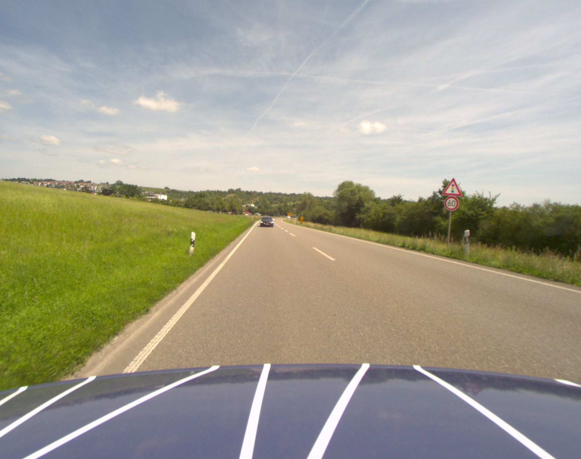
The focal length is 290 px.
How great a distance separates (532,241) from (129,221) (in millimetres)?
40728

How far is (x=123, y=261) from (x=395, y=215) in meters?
63.2

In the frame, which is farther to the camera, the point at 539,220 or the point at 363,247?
the point at 539,220

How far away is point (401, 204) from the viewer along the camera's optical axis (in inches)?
2650

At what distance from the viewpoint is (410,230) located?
60.0 meters

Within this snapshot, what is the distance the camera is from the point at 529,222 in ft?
122

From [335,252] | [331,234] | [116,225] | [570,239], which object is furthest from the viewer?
[570,239]

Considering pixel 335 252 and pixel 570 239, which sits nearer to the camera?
pixel 335 252

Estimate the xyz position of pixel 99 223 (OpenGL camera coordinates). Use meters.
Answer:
(-9.71, 0.32, -14.01)

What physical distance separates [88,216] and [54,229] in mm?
6027

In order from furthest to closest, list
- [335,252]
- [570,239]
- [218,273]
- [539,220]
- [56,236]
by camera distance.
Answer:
[539,220], [570,239], [335,252], [56,236], [218,273]

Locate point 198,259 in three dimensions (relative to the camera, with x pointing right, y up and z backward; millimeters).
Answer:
(-3122, -1001, -9543)

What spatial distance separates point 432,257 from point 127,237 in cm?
1238

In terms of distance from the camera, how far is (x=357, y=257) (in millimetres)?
11402

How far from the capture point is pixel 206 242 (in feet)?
50.5

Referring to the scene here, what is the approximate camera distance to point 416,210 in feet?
190

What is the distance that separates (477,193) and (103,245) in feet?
162

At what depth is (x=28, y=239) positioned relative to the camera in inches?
319

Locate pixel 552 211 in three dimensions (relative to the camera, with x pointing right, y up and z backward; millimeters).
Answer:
(28480, 2032, -34450)

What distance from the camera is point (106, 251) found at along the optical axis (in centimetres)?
929

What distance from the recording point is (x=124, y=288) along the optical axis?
222 inches

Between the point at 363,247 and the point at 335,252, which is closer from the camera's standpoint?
the point at 335,252

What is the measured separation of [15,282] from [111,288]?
1.59 meters
